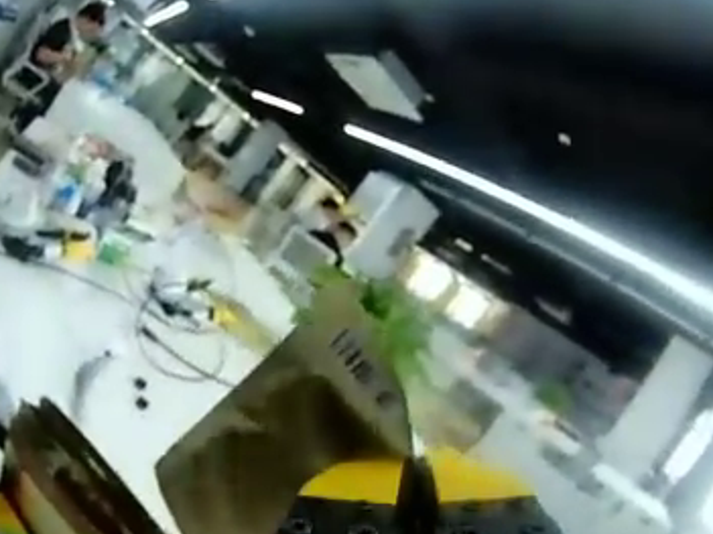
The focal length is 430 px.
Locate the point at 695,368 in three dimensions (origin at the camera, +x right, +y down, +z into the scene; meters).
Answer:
(4.185, 1.319, 4.054)

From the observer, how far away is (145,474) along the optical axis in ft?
1.38

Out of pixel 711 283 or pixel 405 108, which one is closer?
pixel 711 283

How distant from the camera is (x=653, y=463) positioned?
3.88 meters

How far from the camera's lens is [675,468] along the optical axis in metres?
3.71

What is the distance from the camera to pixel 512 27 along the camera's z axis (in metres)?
2.33

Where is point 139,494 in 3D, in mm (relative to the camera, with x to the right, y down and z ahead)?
(-248, 249, 385)

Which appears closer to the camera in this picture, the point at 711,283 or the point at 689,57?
the point at 689,57

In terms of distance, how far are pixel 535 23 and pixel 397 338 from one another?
89.24 inches

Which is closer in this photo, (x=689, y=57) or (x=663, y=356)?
(x=689, y=57)

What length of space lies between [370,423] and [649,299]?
555.8 cm

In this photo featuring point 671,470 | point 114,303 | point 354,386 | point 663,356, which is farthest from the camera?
point 663,356

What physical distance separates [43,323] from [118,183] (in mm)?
544

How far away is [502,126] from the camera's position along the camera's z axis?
3.46 m

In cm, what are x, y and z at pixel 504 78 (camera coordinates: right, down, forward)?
(107.9, -142.1, 286.7)

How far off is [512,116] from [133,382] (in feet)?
11.26

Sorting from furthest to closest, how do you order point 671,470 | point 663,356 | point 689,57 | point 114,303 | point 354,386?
point 663,356 > point 671,470 > point 689,57 > point 114,303 > point 354,386

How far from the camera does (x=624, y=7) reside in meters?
1.57

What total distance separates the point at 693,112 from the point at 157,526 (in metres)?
2.74

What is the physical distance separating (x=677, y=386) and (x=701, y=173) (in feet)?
11.15

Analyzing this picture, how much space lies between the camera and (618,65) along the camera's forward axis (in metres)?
1.95

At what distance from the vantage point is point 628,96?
2092 millimetres

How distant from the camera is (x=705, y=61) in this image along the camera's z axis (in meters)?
1.43
